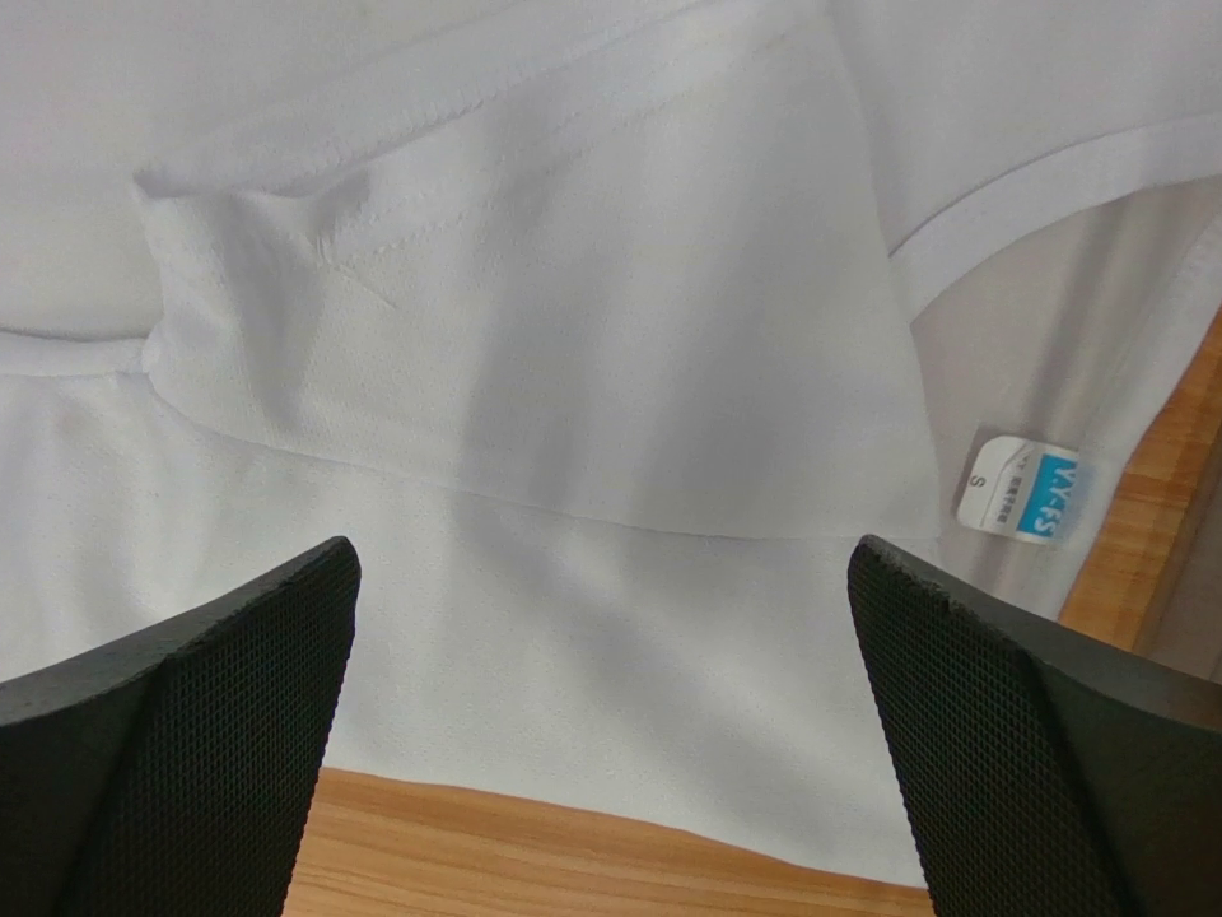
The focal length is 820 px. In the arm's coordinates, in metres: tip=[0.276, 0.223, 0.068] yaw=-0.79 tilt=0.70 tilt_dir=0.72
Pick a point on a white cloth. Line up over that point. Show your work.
White cloth: pixel (535, 354)
Going straight down, the gripper lands at: (602, 484)
Offset right in the image ≈ -0.016 m
Offset up in the image ≈ 0.032 m
Image right, in the arm's axes = (cos(yaw), sin(yaw)) = (cos(-0.79), sin(-0.79)) = (0.704, -0.710)
Image up, in the arm's axes = (-sin(yaw), cos(yaw)) = (0.710, 0.704)
Move = offset right × image right + offset up × image up = -0.016 × (0.704, -0.710) + 0.032 × (0.710, 0.704) = (0.011, 0.034) m
Target = tip + move = (0.276, 0.223) + (0.011, 0.034) = (0.287, 0.257) m
Distance to move = √(0.011² + 0.034²) = 0.036 m
Lined up to begin with (within 0.02 m)? 0.036 ≥ 0.02, so no
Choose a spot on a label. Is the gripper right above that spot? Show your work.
Label: pixel (1021, 479)
Going straight down, the gripper lands at: (602, 484)
Offset right in the image ≈ 0.107 m
Offset up in the image ≈ 0.000 m
Image right, in the arm's axes = (cos(yaw), sin(yaw)) = (cos(-0.79), sin(-0.79)) = (0.704, -0.710)
Image up, in the arm's axes = (-sin(yaw), cos(yaw)) = (0.710, 0.704)
Move = offset right × image right + offset up × image up = 0.107 × (0.704, -0.710) + 0.000 × (0.710, 0.704) = (0.075, -0.076) m
Target = tip + move = (0.276, 0.223) + (0.075, -0.076) = (0.351, 0.147) m
Distance to move = √(0.075² + (-0.076)²) = 0.107 m
Lined up (within 0.02 m)? 0.107 ≥ 0.02, so no
